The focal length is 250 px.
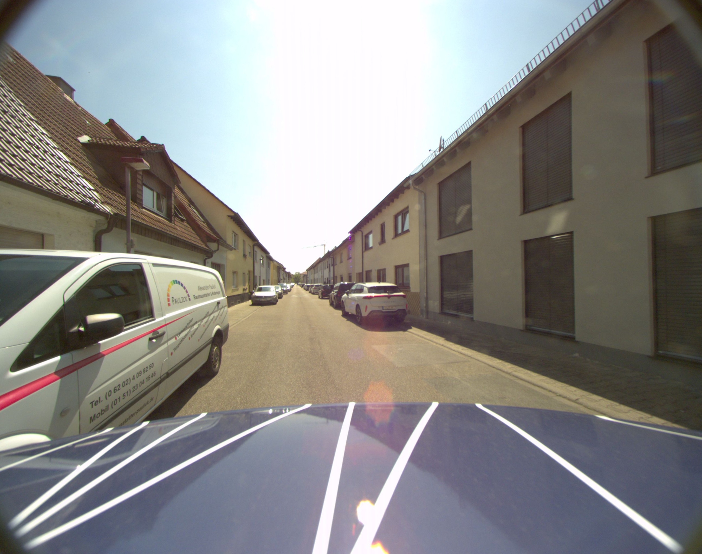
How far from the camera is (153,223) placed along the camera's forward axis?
7956 millimetres

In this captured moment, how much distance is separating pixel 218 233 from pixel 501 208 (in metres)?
15.4

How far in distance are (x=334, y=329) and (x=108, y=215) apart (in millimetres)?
6750

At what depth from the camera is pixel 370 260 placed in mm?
18350

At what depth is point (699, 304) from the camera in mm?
3487

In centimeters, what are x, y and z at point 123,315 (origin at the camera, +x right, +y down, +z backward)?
(-207, 32, -223)

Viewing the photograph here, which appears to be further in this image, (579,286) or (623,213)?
(579,286)

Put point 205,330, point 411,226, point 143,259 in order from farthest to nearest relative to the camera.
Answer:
point 411,226 > point 143,259 > point 205,330

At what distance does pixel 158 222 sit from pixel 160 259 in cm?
137

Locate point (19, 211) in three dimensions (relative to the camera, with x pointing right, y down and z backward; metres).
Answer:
(-5.41, -1.11, -4.00)

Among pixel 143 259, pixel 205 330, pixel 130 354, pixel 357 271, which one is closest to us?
pixel 130 354

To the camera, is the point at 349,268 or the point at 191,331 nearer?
the point at 191,331

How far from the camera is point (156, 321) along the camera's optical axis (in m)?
2.63

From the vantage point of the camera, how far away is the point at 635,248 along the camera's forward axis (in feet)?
13.3

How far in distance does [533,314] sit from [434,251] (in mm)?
4491

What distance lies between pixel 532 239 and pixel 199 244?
1276 cm

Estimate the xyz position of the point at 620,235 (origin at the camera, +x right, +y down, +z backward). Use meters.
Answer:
(4.60, -0.76, -4.23)

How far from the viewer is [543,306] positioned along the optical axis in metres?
5.68

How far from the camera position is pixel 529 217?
5.89 metres

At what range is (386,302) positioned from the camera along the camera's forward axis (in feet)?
28.6

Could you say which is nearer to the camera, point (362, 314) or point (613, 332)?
point (613, 332)

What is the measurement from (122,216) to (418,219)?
9.90m

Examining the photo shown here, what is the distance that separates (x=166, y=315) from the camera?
284 centimetres
